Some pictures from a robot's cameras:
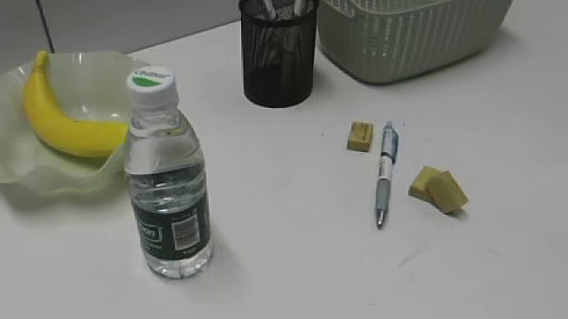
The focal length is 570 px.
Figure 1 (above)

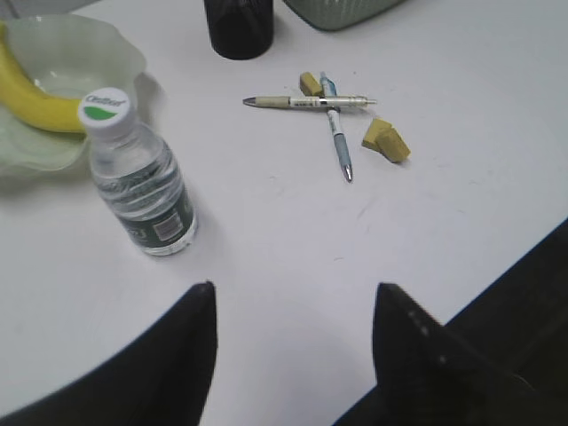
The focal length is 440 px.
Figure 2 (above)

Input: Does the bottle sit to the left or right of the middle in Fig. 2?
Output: left
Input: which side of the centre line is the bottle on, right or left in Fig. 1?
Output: left
